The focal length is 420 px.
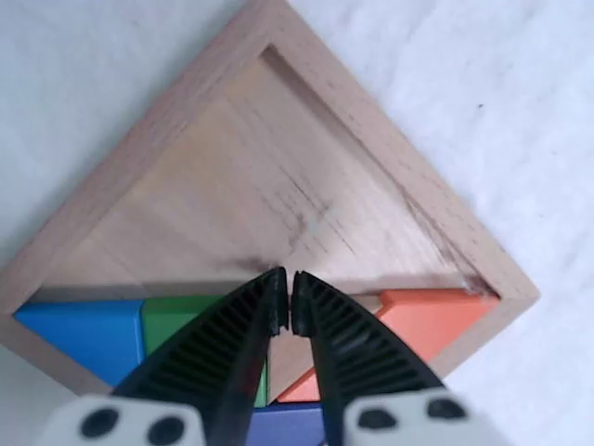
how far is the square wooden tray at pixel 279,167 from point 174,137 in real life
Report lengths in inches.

1.1 inches

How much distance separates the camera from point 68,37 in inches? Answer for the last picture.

3.9 inches

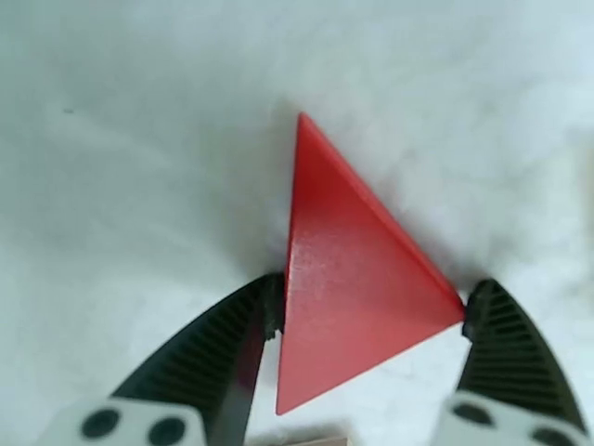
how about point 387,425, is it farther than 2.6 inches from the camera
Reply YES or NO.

YES

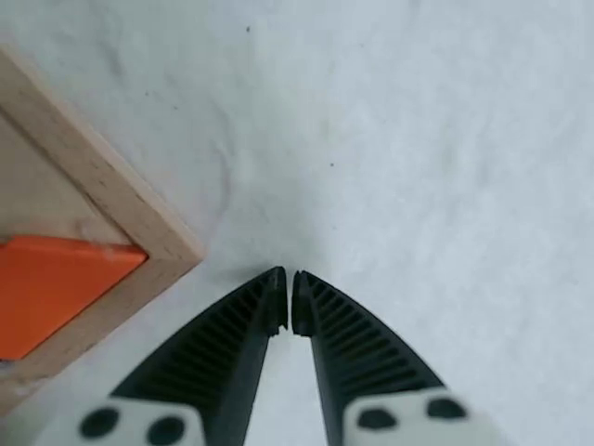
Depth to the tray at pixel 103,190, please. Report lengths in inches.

4.1 inches

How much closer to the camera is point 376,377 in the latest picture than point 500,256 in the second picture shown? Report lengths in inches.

1.3 inches

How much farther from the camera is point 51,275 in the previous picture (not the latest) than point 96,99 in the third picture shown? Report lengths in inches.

1.1 inches

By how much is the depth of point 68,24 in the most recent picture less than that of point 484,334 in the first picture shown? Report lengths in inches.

1.2 inches

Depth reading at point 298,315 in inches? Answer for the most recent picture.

4.3 inches

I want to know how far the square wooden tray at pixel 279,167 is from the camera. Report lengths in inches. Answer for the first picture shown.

4.4 inches

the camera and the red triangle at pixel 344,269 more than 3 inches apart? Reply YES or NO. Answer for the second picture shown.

YES

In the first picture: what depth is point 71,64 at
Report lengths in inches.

4.0 inches

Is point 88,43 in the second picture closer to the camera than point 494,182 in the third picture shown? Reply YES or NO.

YES

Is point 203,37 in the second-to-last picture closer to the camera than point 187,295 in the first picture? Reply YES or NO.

YES

